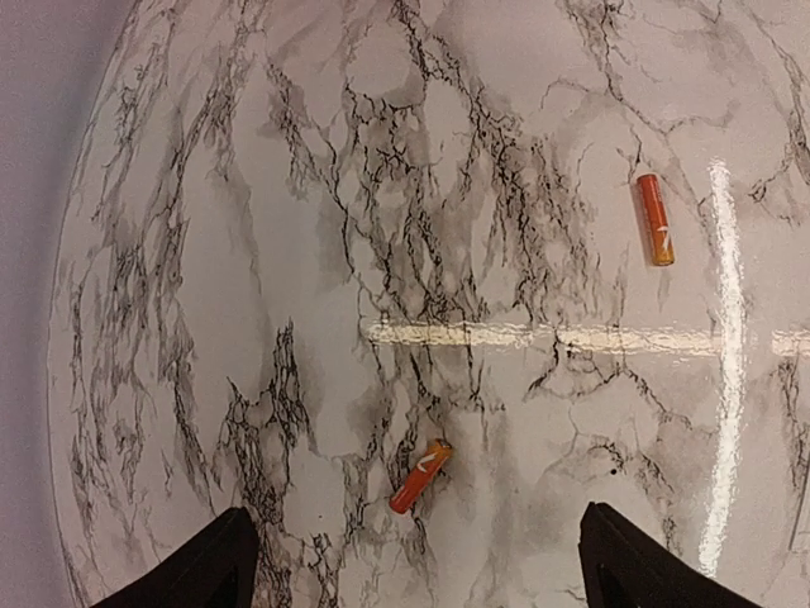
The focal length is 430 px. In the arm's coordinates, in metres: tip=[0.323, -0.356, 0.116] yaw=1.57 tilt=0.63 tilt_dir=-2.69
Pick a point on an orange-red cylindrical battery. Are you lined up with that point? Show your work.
Orange-red cylindrical battery: pixel (439, 450)
Where the gripper would land if it went straight down: (486, 453)
Gap right in the image ~ -0.022 m
Gap up in the image ~ 0.002 m
Image right, in the arm's axes = (cos(yaw), sin(yaw)) = (cos(1.57), sin(1.57)) = (0.001, 1.000)
Image up, in the arm's axes = (-sin(yaw), cos(yaw)) = (-1.000, 0.001)
Move = gap right * image right + gap up * image up = -0.022 * (0.001, 1.000) + 0.002 * (-1.000, 0.001) = (-0.002, -0.022) m
New position = tip + move = (0.323, -0.356) + (-0.002, -0.022) = (0.321, -0.378) m
Distance to move = sqrt((-0.002)**2 + (-0.022)**2) = 0.022 m
Lined up (within 0.02 m)? 0.022 >= 0.02, so no
